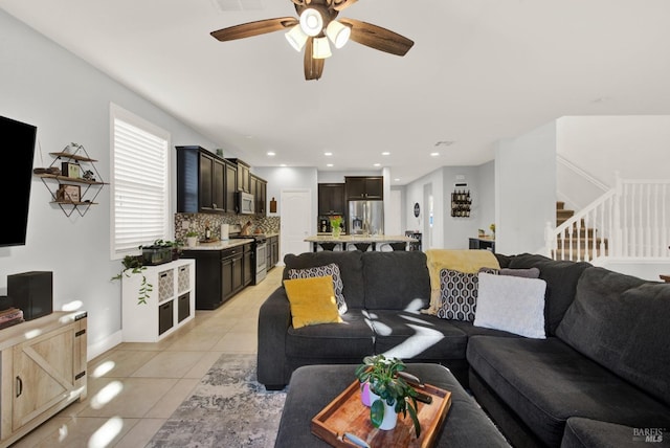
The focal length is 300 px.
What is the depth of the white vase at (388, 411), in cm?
112.1
